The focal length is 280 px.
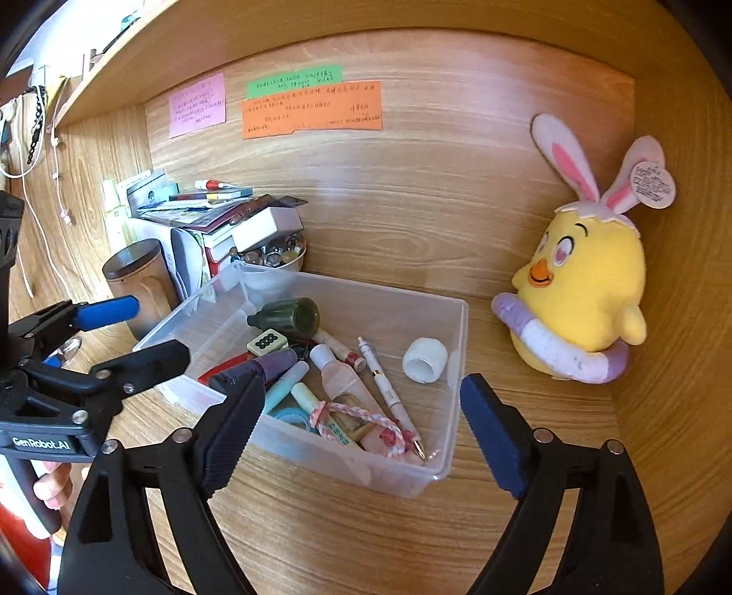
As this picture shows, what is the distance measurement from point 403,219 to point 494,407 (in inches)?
12.07

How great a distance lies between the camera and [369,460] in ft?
0.439

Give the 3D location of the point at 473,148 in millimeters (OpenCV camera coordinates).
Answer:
(129, -179, 271)

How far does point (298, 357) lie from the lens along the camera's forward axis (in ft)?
0.880

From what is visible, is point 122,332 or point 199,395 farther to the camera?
point 122,332

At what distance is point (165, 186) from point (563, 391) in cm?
69.6

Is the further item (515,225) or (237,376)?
(515,225)

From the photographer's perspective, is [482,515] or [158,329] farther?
[158,329]

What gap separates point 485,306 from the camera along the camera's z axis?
35.9cm

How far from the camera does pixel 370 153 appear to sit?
1.028 feet

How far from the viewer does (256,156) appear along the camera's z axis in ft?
1.169

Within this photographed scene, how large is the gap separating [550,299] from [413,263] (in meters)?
0.204

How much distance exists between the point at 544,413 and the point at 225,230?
1.433 ft

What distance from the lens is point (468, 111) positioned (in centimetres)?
24.7

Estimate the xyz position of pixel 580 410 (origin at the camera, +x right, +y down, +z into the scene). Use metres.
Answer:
(0.226, 0.110, 0.211)

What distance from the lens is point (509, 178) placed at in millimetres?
275

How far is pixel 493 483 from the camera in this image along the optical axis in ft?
0.566

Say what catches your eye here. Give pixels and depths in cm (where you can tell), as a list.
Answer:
- dark green bottle [288,316]: 26.5 cm
- mahjong tile [268,343]: 26.0 cm
- clear plastic bin [458,366]
- pink braided band [378,419]
- brown lidded mug [137,284]: 25.7 cm
- purple tube [266,369]: 22.7 cm
